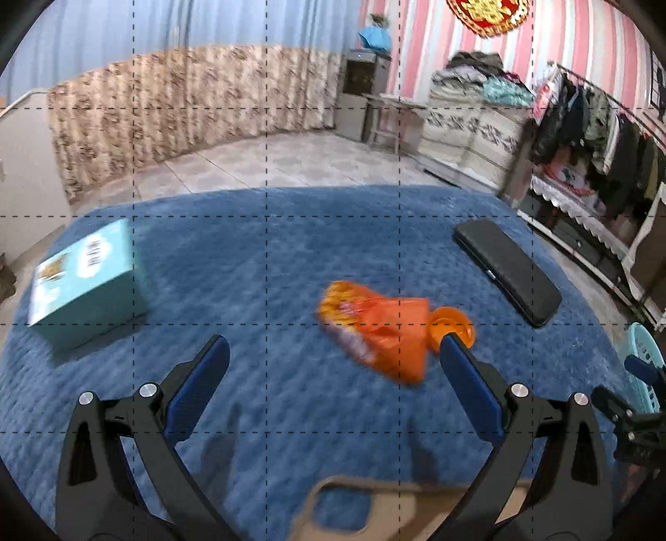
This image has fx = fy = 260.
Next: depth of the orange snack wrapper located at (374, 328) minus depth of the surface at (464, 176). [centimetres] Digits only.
-158.4
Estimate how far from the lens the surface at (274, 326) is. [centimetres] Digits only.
17.5
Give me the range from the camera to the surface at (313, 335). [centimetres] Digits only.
17.4
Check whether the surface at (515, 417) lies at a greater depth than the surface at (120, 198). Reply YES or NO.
NO
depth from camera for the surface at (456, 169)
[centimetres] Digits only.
176.0
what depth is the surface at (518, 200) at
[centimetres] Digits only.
167.6
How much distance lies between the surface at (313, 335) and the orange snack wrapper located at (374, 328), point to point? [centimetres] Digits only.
4.3
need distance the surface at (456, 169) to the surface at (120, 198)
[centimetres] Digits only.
248.1
